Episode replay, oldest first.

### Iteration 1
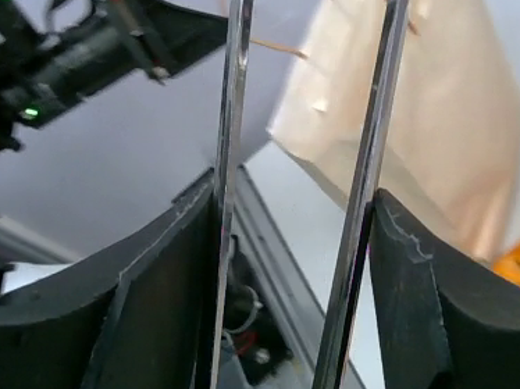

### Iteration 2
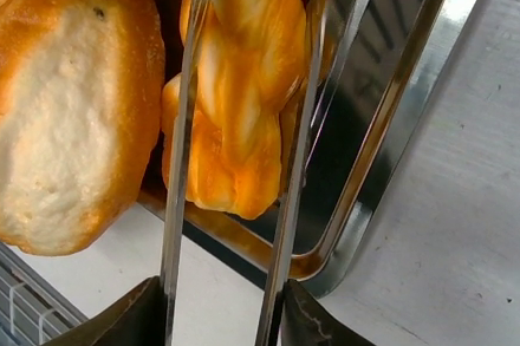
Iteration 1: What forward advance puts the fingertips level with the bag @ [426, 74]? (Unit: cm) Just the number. 27.6
